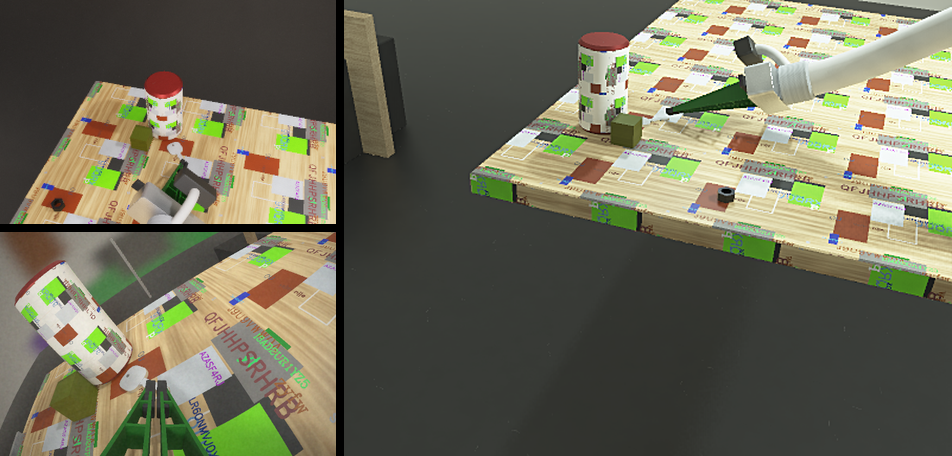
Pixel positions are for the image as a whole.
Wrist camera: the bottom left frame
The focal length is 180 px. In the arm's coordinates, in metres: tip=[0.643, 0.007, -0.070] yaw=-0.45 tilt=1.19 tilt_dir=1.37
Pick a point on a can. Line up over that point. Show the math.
Can: pixel (74, 323)
Spot straight below the gripper: (163, 392)
Offset right in the image ≈ -0.047 m
Offset up in the image ≈ 0.040 m
Image right, in the arm's axes = (cos(yaw), sin(yaw)) = (cos(-0.45), sin(-0.45)) = (0.900, -0.435)
Image up, in the arm's axes = (-sin(yaw), cos(yaw)) = (0.435, 0.900)
Move = offset right × image right + offset up × image up = -0.047 × (0.900, -0.435) + 0.040 × (0.435, 0.900) = (-0.025, 0.056) m
New position = tip + move = (0.643, 0.007) + (-0.025, 0.056) = (0.618, 0.063) m
Length of the move = √((-0.025)² + 0.056²) = 0.061 m
Lined up before moving (within 0.02 m)? 0.061 ≥ 0.02, so no
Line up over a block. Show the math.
Block: pixel (74, 397)
Spot straight below the gripper: (163, 392)
Offset right in the image ≈ -0.074 m
Offset up in the image ≈ 0.002 m
Image right, in the arm's axes = (cos(yaw), sin(yaw)) = (cos(-0.45), sin(-0.45)) = (0.900, -0.435)
Image up, in the arm's axes = (-sin(yaw), cos(yaw)) = (0.435, 0.900)
Move = offset right × image right + offset up × image up = -0.074 × (0.900, -0.435) + 0.002 × (0.435, 0.900) = (-0.066, 0.034) m
New position = tip + move = (0.643, 0.007) + (-0.066, 0.034) = (0.577, 0.041) m
Length of the move = √((-0.066)² + 0.034²) = 0.074 m
Lined up before moving (within 0.02 m)? 0.074 ≥ 0.02, so no
